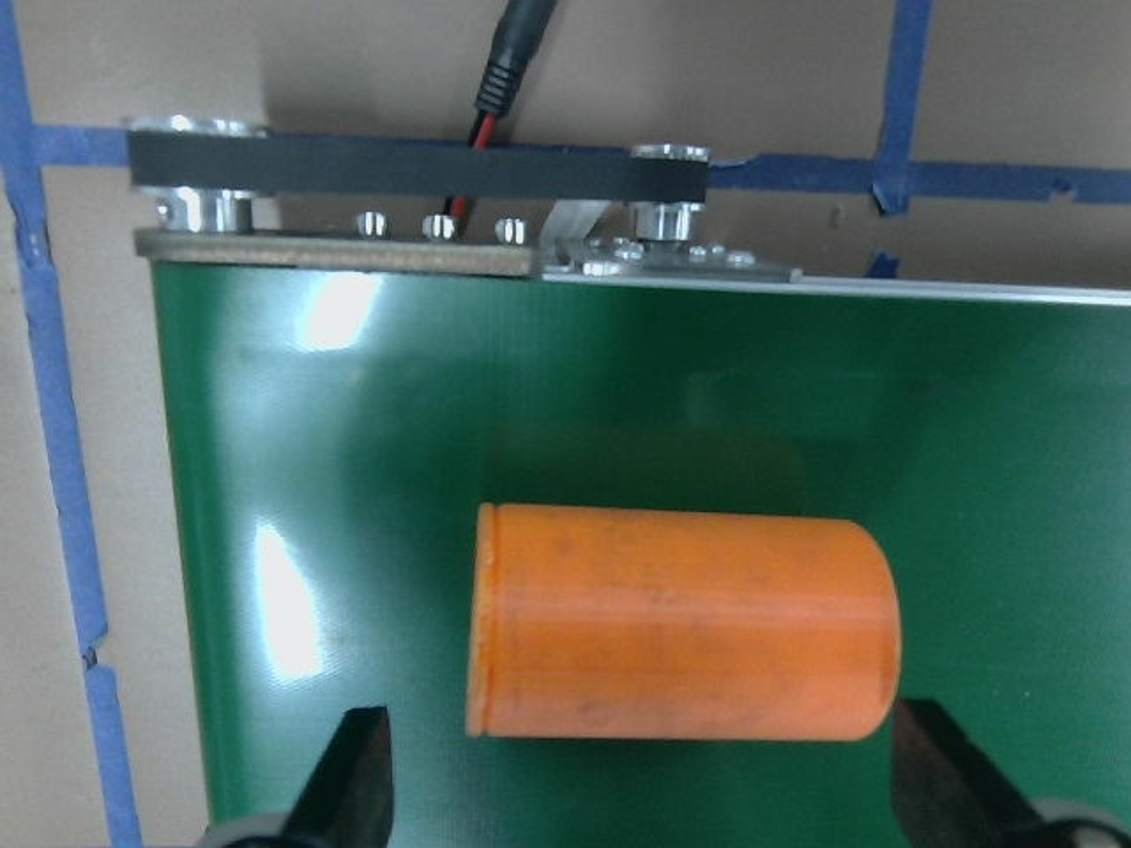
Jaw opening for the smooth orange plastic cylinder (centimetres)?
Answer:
4.5 centimetres.
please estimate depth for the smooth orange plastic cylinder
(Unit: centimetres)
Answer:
15.4 centimetres.
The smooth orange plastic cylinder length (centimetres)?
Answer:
8.3 centimetres.
